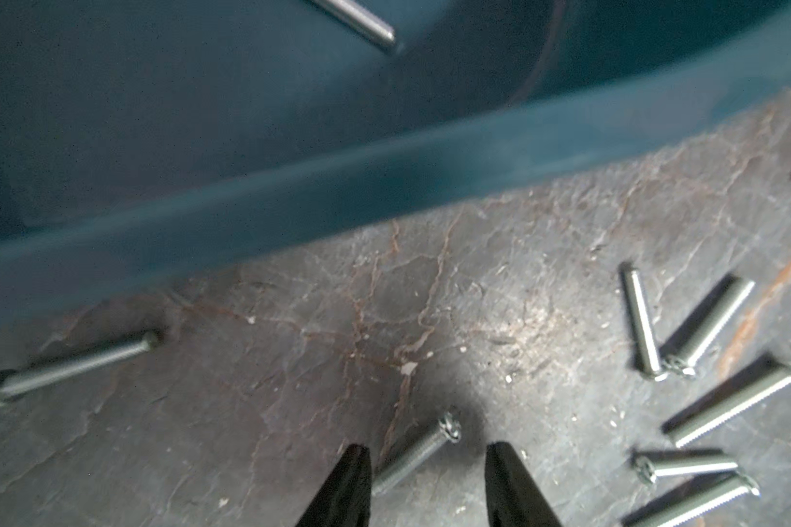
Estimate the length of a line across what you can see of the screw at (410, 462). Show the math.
Real size: about 3.5 cm
Opposite edges: (375, 495), (457, 421)
Apparent size = sqrt((457 - 375)^2 + (495 - 421)^2) = 110 px
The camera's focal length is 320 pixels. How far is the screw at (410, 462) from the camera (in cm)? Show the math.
Depth = focal length * real size / apparent size = 320 * 3.5 / 110 = 10.2 cm
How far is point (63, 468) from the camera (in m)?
0.096
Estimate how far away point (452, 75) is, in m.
0.080
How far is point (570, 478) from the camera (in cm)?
10.6
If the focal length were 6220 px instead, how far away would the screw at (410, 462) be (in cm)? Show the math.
Depth = focal length * real size / apparent size = 6220 * 3.5 / 110 = 197.9 cm
